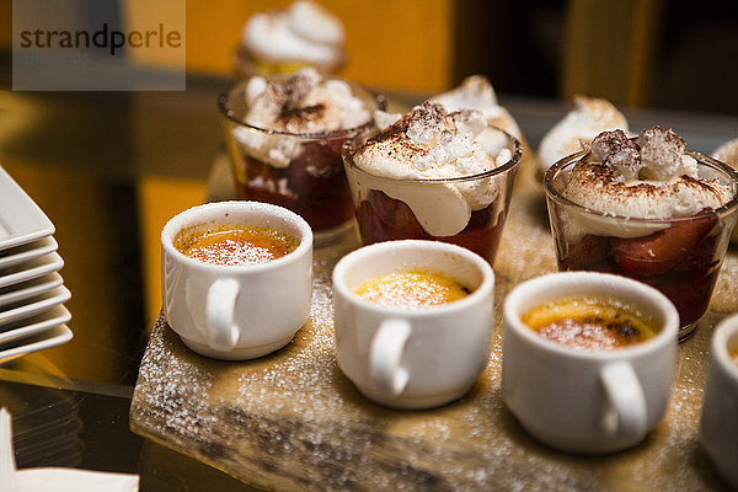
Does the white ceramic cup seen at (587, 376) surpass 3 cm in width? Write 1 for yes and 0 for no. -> 1
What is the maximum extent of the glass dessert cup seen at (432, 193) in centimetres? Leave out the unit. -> 6.7
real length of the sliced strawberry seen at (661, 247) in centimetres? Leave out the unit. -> 4.2
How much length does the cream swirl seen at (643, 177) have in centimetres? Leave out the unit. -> 6.6
